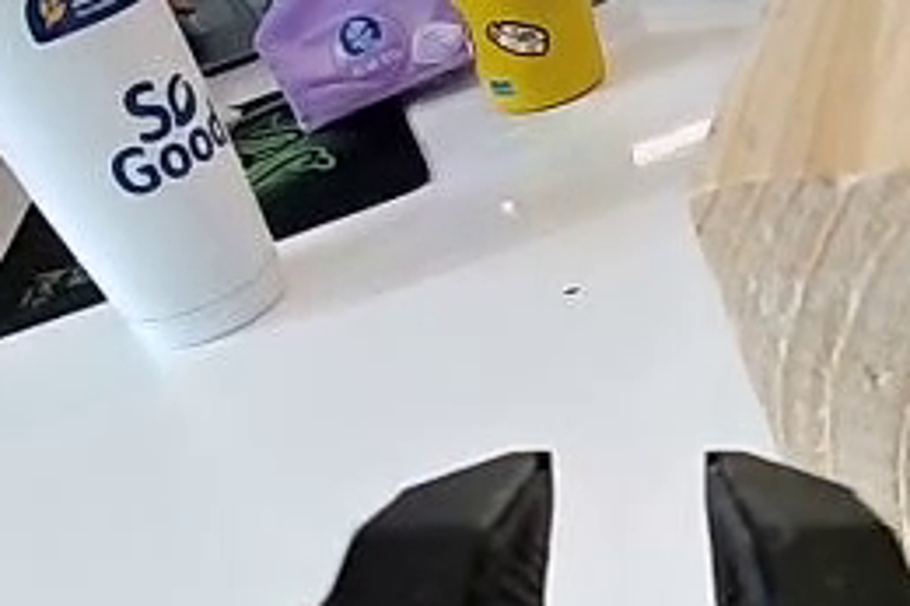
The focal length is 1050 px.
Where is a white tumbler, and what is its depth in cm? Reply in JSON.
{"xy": [36, 5], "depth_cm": 36.3}
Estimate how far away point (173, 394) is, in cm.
40.9
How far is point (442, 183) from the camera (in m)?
0.52
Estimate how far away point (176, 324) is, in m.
0.44
